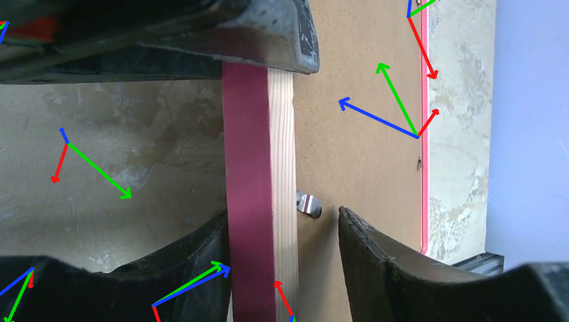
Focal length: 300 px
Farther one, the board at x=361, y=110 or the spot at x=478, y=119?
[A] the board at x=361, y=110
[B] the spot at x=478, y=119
[B] the spot at x=478, y=119

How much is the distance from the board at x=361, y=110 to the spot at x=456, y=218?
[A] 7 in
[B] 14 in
[B] 14 in

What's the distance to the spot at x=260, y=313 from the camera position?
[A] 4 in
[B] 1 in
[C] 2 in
[A] 4 in

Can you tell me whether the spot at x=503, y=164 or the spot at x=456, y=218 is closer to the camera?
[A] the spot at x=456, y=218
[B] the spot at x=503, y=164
[A] the spot at x=456, y=218

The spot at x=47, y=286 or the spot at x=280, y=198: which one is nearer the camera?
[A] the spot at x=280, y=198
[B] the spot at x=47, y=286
[B] the spot at x=47, y=286

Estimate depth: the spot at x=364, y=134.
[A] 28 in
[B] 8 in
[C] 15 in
[B] 8 in

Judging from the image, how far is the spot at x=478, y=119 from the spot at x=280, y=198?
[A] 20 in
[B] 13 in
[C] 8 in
[A] 20 in

